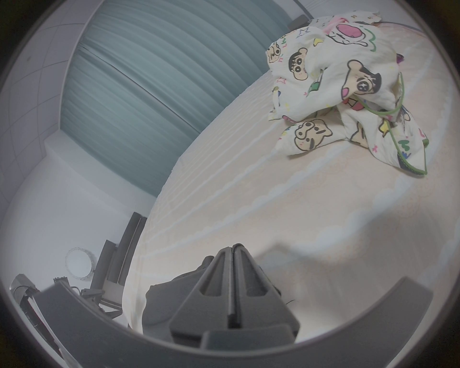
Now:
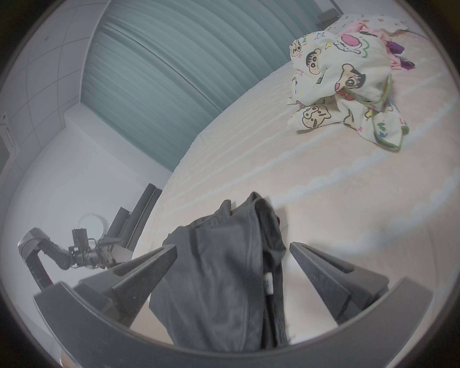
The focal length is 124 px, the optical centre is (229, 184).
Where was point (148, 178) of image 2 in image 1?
[133, 207]
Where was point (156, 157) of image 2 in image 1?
[139, 184]
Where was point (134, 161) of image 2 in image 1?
[116, 189]
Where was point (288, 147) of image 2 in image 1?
[279, 178]
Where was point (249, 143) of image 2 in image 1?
[230, 172]
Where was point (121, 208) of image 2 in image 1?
[107, 241]
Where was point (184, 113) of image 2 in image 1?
[163, 137]
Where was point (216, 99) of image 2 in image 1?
[194, 120]
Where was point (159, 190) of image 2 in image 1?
[145, 219]
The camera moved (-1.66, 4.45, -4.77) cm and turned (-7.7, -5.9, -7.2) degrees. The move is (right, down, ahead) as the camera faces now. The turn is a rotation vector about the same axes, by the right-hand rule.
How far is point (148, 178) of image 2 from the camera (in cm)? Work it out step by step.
Same point in image 1: (133, 207)
Lens distortion: too large to triangulate
Estimated depth ≈ 208.6 cm
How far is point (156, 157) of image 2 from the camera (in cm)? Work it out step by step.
Same point in image 1: (139, 184)
Lens distortion: too large to triangulate
Estimated depth ≈ 218.2 cm
